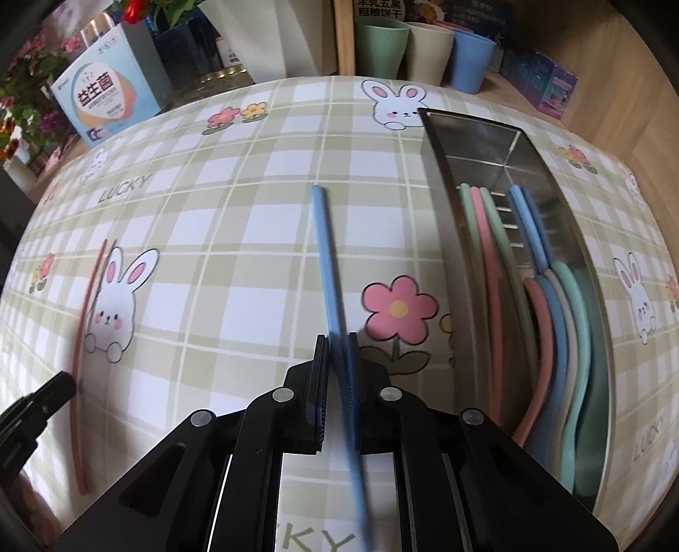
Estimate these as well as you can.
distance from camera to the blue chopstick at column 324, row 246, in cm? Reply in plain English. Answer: Measured from the camera, the blue chopstick at column 324, row 246 is 15.2 centimetres away.
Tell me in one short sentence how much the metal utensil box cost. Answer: I can't tell the price of the metal box from the photo.
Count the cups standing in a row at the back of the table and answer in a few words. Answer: Three cups
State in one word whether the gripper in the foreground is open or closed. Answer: Closed
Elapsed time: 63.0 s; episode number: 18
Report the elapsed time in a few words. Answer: 63.0 s
